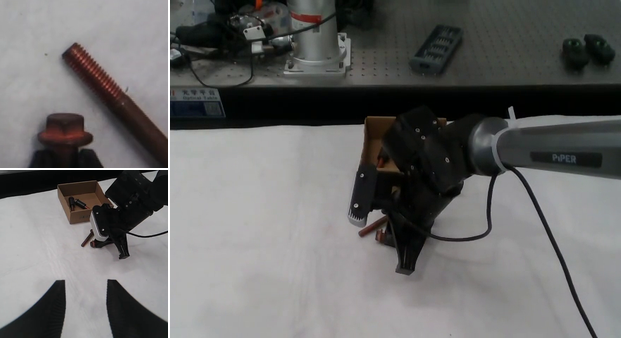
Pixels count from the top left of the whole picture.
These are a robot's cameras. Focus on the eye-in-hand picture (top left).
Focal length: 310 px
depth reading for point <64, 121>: 110 millimetres
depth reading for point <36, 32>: 121 millimetres
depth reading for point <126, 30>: 132 millimetres
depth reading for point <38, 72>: 122 millimetres
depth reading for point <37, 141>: 122 millimetres
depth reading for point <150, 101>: 136 millimetres
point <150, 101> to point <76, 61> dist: 40 millimetres
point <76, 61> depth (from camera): 118 millimetres
